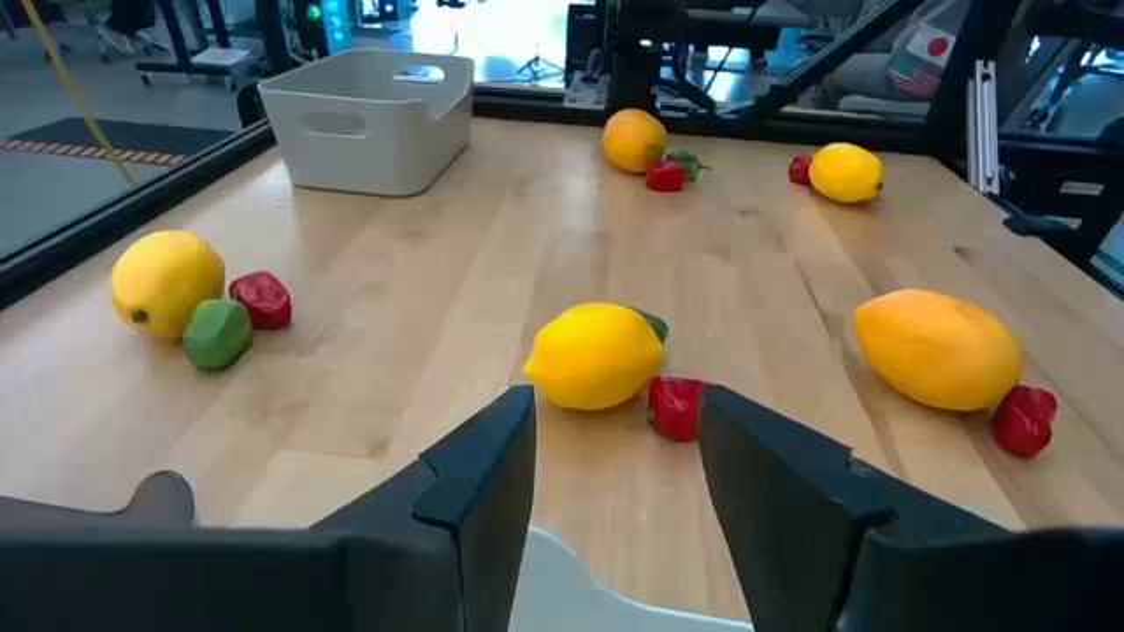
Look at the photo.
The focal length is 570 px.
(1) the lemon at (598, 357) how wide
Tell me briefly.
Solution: Measured across, the lemon at (598, 357) comes to 2.5 in.
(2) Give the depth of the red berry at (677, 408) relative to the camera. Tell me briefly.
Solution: The estimated depth of the red berry at (677, 408) from the camera is 10.4 in.
